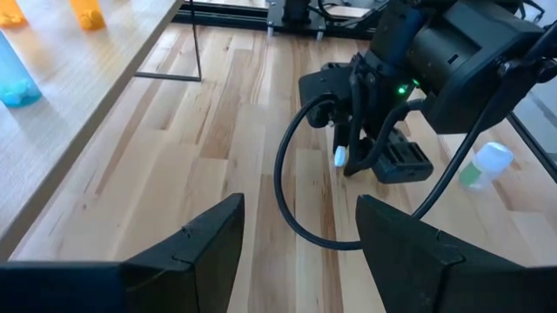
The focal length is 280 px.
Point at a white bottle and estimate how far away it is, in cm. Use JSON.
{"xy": [492, 160], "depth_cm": 32.5}
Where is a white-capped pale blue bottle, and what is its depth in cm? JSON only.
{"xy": [20, 94], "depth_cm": 18.9}
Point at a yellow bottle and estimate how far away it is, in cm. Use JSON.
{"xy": [88, 17], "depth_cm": 26.0}
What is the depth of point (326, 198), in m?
0.338
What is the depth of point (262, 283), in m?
0.269
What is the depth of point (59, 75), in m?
0.218
